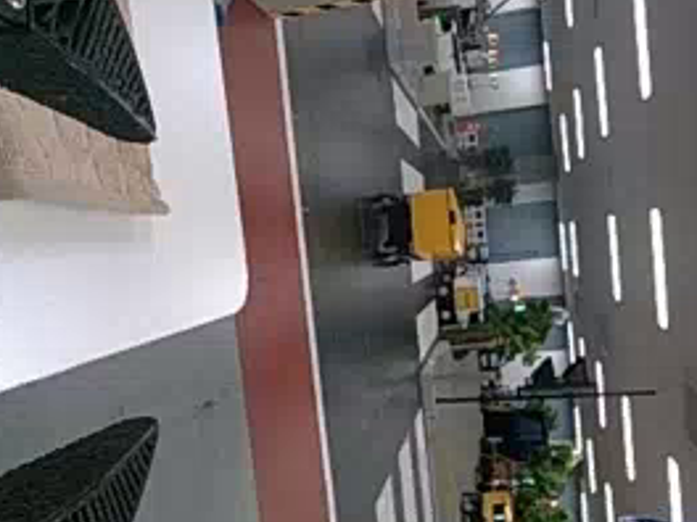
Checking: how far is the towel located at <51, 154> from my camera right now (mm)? 338 millimeters.
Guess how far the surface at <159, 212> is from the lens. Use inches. 17.3 inches.
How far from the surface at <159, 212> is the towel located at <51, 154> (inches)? 4.2 inches.
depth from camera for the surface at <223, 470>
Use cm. 208.8 centimeters.
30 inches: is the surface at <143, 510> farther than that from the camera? Yes.
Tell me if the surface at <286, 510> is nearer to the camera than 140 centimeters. No.
